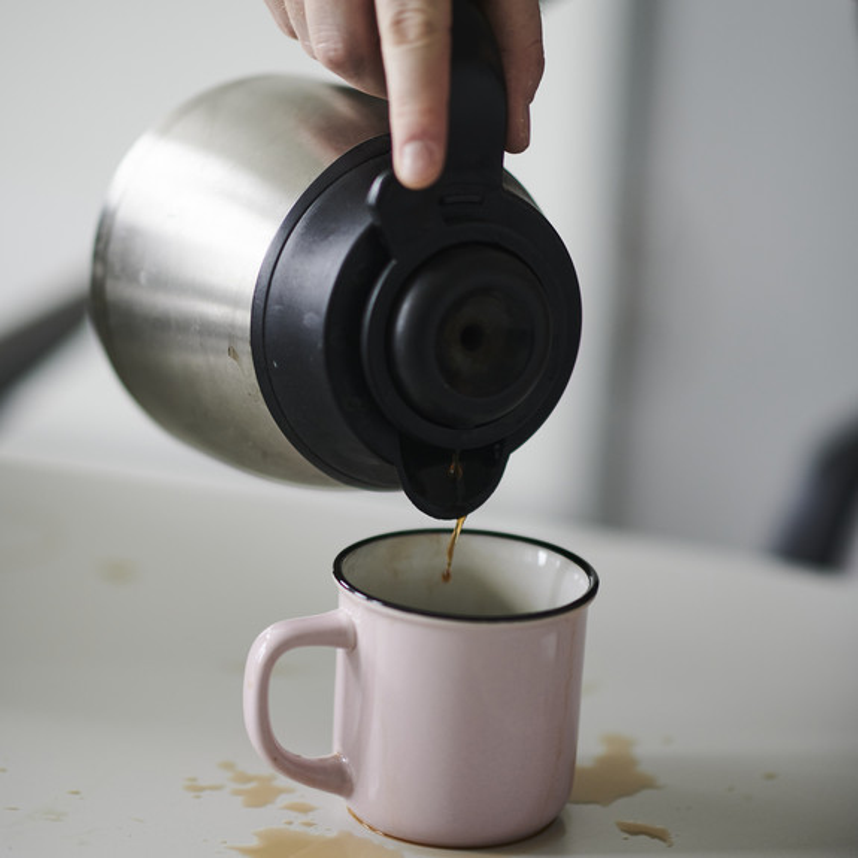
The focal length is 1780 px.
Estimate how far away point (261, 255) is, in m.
0.56
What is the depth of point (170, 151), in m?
0.63
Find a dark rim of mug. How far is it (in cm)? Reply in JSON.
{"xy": [469, 615], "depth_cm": 58.7}
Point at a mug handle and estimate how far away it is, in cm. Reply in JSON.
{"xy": [258, 697], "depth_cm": 56.5}
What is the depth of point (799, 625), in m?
0.76
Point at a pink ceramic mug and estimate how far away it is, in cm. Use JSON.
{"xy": [442, 687], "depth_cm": 55.8}
